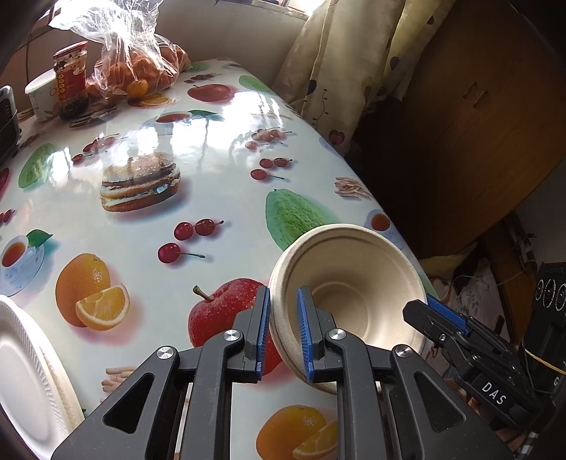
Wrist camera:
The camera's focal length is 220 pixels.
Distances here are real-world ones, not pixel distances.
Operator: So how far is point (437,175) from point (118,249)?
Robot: 94.7 cm
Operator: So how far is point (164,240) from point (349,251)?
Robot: 15.8 cm
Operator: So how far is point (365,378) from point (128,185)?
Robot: 24.7 cm
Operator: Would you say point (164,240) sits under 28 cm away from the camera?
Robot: yes
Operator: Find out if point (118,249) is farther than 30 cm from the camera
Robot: no
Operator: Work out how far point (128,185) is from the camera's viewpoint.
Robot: 18.2 cm
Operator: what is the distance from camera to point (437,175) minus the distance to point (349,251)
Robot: 49.6 cm
